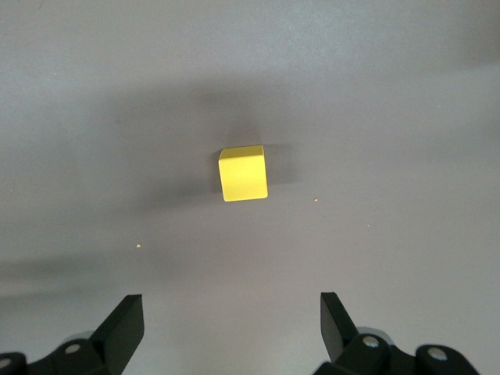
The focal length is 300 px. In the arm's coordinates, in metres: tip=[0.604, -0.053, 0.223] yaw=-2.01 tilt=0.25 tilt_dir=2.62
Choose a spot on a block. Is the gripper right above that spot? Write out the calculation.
Block: pixel (243, 174)
Going straight down, the gripper lands at: (243, 185)
Gap right in the image ≈ 0.001 m
Gap up in the image ≈ 0.013 m
Image right, in the arm's axes = (cos(yaw), sin(yaw)) = (cos(-2.01), sin(-2.01)) = (-0.425, -0.905)
Image up, in the arm's axes = (-sin(yaw), cos(yaw)) = (0.905, -0.425)
Move = gap right × image right + gap up × image up = 0.001 × (-0.425, -0.905) + 0.013 × (0.905, -0.425) = (0.011, -0.006) m
Goal = tip + move = (0.604, -0.053) + (0.011, -0.006) = (0.615, -0.059) m
Distance to move = √(0.011² + (-0.006)²) = 0.013 m
Lined up (within 0.02 m)? 0.013 < 0.02, so yes
